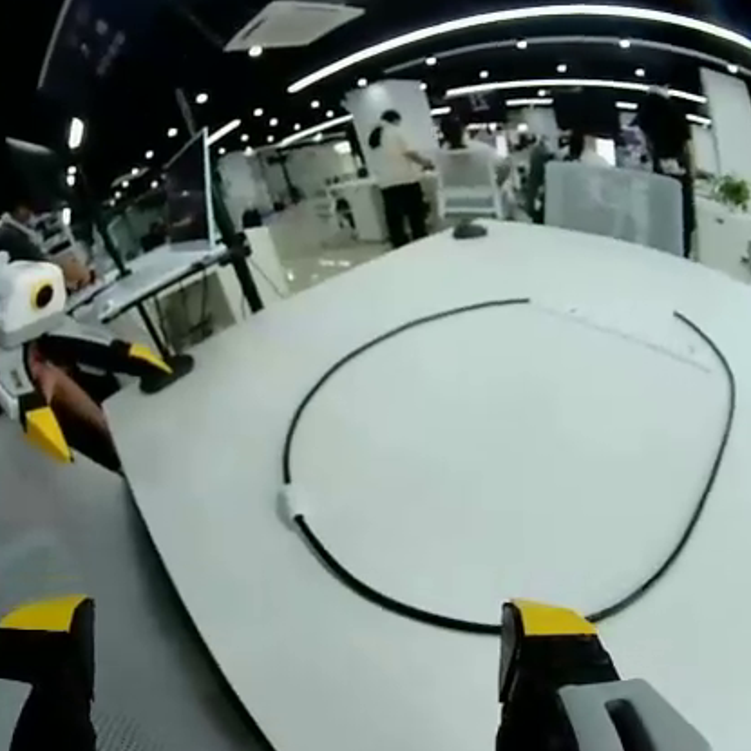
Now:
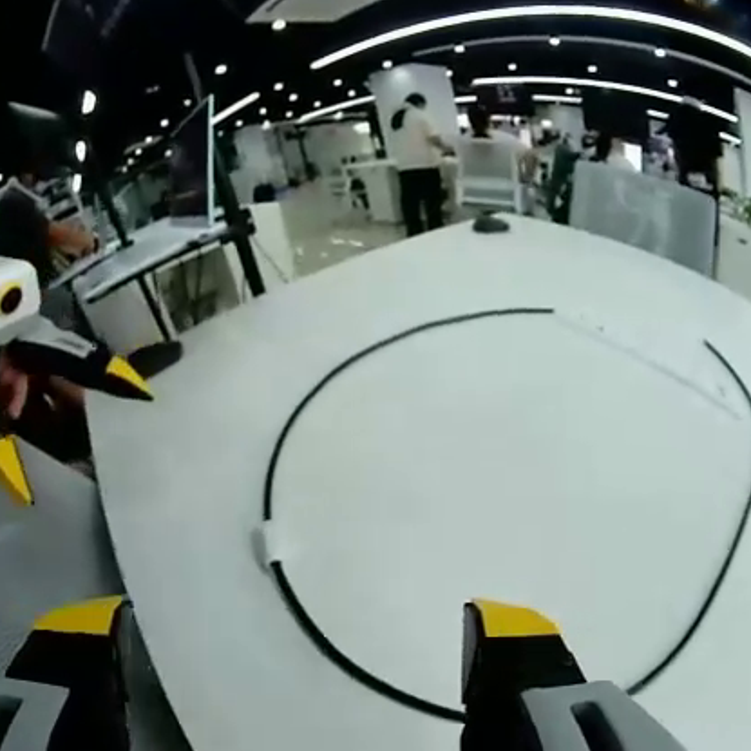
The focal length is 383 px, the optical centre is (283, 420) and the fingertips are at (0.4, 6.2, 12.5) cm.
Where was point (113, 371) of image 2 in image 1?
[135, 354]
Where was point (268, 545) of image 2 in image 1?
[290, 503]
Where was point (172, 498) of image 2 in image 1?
[196, 477]
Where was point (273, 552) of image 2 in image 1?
[295, 508]
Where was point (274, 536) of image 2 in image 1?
[295, 496]
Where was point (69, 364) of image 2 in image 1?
[95, 352]
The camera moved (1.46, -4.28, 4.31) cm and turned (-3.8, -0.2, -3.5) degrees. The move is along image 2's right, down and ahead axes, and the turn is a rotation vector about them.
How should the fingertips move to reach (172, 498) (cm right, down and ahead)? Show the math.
Match in image 1: (196, 477)
Lens distortion: small
With the camera's turn undone = (196, 477) rotated by (3.8, 0.2, 3.5) degrees = (196, 446)
Shift in y = 446 - 498 = -52 px
Pixels from centre = 446 - 420 = 26 px
Depth = (focal length × move down - pixels from centre × move ahead) / shift = (383 × (-4.28) - 26 × 4.31) / (-52) = (-1639.24 - 112.06) / (-52) = -1751.3 / (-52) = 33.7 cm
Right of the camera ≈ -10.1 cm
Down from the camera ≈ 7.2 cm
Offset = (right, down, depth) - fingertips = (-10.1, 7.2, 33.7) - (0.4, 6.2, 12.5) = (-10.5, 1.0, 21.2) cm
If I closed now, would that point be between the fingertips? no
